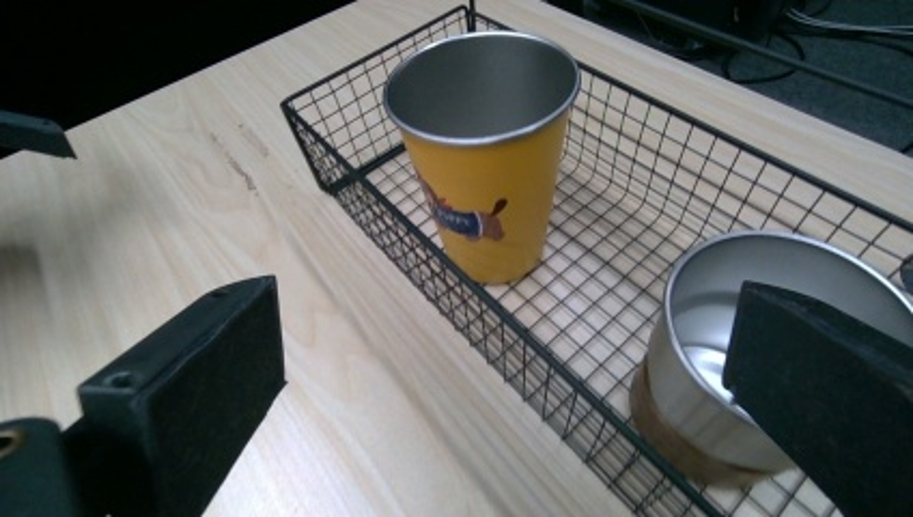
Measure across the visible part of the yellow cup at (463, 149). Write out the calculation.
Real span ~ 7.0 cm
Endpoints: (403, 136), (557, 170)
Span in the image = sqrt((557 - 403)**2 + (170 - 136)**2) = 158 px
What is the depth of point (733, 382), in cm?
8.9
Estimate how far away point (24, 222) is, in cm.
35.1
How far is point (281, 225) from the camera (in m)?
0.324
